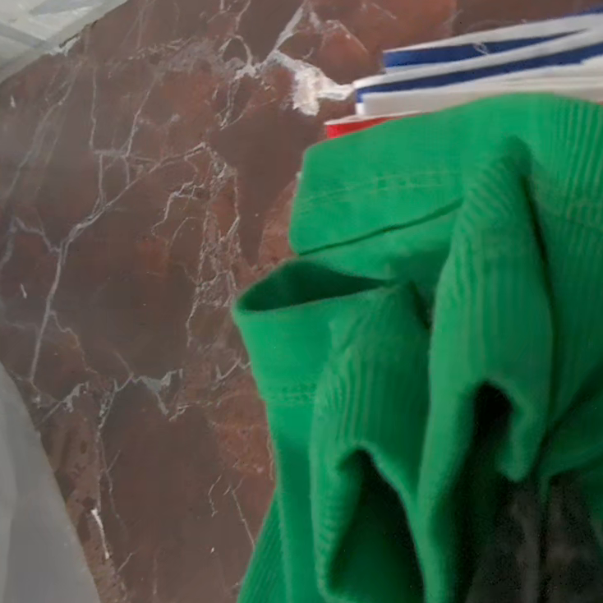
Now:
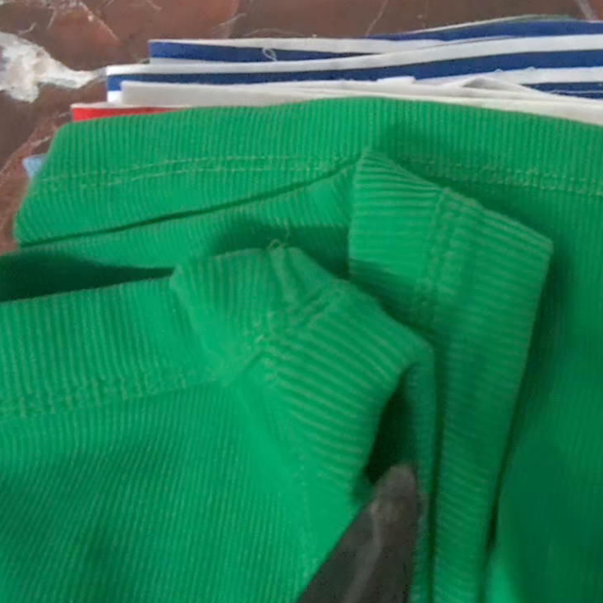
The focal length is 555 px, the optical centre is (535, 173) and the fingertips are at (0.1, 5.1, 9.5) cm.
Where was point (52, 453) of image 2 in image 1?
[319, 437]
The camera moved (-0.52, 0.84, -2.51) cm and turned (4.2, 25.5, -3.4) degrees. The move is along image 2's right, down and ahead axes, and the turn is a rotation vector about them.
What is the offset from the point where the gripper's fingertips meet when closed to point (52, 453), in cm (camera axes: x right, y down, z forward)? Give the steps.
Same point in image 1: (319, 437)
Lens distortion: small
Without the rotation = (319, 437) rotated by (-4.2, -25.5, 3.4) degrees = (-107, 575)
Parallax in x = -107 - 52 = -159 px
Pixels from centre = -107 - 535 = -642 px
Depth = (focal length · move right - pixels from centre · move ahead) / parallax = (555 · (-0.52) - (-642) · (-2.51)) / (-159) = (-288.6 - 1611.42) / (-159) = -1900.02 / (-159) = 11.9 cm
Right of the camera ≈ -10.4 cm
Down from the camera ≈ 5.6 cm
Offset = (right, down, depth) - fingertips = (-10.4, 5.6, 11.9) - (0.1, 5.1, 9.5) = (-10.5, 0.5, 2.4) cm
Would the fingertips close on that exact spot? no
